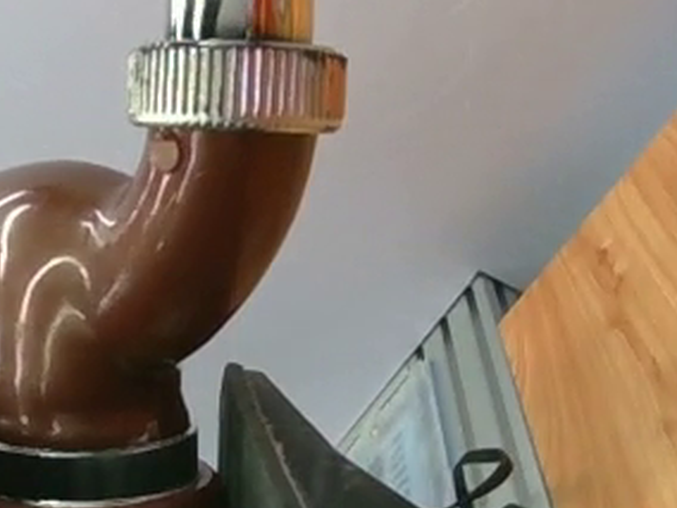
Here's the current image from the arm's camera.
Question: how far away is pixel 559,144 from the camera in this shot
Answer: 69.6 centimeters

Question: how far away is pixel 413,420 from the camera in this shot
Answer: 73.1 centimeters

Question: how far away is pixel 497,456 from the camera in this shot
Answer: 59.0 centimeters

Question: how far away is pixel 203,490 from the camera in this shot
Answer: 12.5 centimeters

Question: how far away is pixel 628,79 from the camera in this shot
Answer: 67.3 centimeters

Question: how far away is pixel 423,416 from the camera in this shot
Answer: 72.4 centimeters

